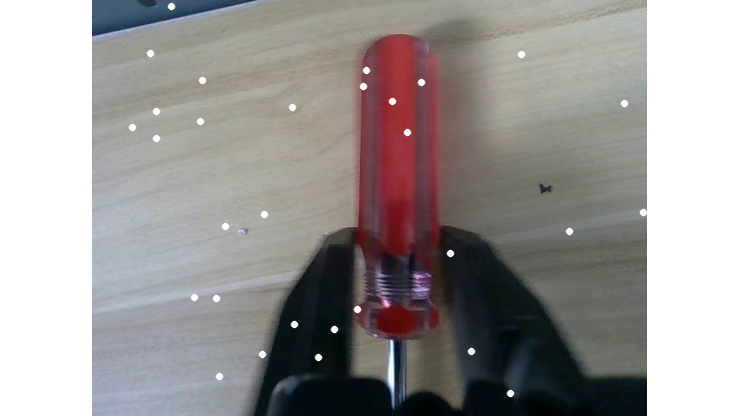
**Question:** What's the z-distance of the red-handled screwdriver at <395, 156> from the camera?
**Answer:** approx. 10.3 cm

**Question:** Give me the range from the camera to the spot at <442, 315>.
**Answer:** approx. 11.5 cm

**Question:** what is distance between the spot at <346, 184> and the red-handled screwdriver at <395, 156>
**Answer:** approx. 2.5 cm

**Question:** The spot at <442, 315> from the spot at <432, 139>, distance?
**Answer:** approx. 5.9 cm

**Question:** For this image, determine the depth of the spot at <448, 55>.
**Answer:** approx. 12.1 cm

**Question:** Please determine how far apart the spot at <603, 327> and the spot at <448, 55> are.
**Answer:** approx. 10.3 cm

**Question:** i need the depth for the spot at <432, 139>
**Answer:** approx. 10.8 cm

